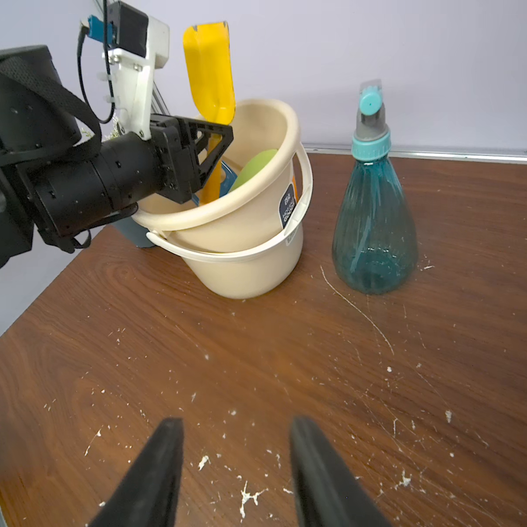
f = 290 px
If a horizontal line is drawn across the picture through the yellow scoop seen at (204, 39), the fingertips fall below it.
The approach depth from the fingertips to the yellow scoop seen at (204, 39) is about 0.28 m.
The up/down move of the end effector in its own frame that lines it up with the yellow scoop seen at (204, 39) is 0.14 m up.
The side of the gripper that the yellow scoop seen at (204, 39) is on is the left.
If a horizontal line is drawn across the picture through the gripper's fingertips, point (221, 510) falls below it.
